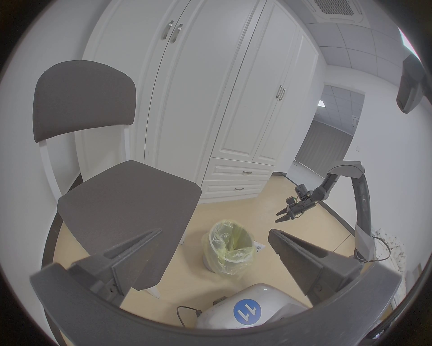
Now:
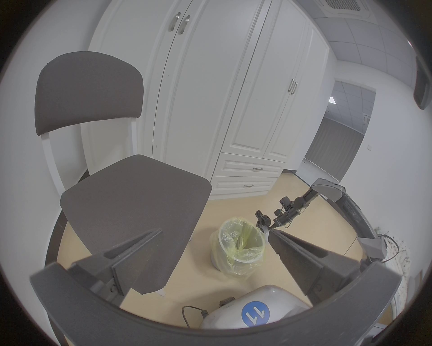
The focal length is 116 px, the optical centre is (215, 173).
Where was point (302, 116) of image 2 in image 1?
[290, 121]
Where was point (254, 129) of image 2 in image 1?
[243, 135]
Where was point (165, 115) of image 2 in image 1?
[157, 122]
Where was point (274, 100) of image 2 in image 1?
[262, 106]
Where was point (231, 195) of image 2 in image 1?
[222, 198]
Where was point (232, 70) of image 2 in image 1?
[222, 78]
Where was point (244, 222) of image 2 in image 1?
[234, 224]
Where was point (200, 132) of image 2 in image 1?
[190, 138]
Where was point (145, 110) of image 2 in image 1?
[137, 117]
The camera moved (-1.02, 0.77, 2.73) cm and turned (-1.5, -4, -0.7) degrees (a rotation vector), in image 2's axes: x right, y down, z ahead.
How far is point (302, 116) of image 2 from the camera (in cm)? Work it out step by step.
In image 1: (290, 121)
Lens distortion: too large to triangulate
Estimated depth ≈ 82.0 cm
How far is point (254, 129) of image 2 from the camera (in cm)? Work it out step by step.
In image 1: (243, 135)
Lens distortion: small
With the camera's turn undone = (243, 135) rotated by (1.5, 4, 0.7) degrees = (253, 131)
Disparity in y = 131 - 129 = 2 px, too small to triangulate
Estimated depth ≈ 73.2 cm
